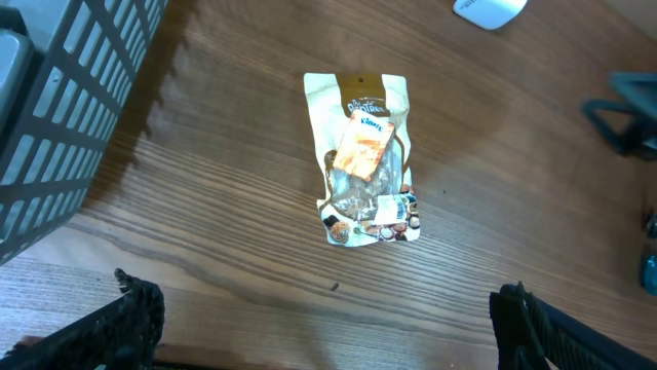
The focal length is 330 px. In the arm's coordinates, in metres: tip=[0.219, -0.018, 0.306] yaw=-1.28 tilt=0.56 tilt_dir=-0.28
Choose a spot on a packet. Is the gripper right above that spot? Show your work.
Packet: pixel (359, 107)
Going straight down, the gripper lands at: (242, 214)
Gap right in the picture ≈ 0.142 m
Gap up in the picture ≈ 0.136 m
Picture right, in the arm's axes = (cos(yaw), sin(yaw)) = (cos(-1.28), sin(-1.28)) = (0.287, -0.958)
Picture up, in the arm's axes = (-sin(yaw), cos(yaw)) = (0.958, 0.287)
Move = gap right * picture right + gap up * picture up = 0.142 * (0.287, -0.958) + 0.136 * (0.958, 0.287) = (0.171, -0.097) m
Target = tip + move = (0.219, -0.018) + (0.171, -0.097) = (0.390, -0.115) m
Length of the move = sqrt(0.171^2 + (-0.097)^2) = 0.197 m
Lined up (within 0.02 m)? 0.197 >= 0.02, so no
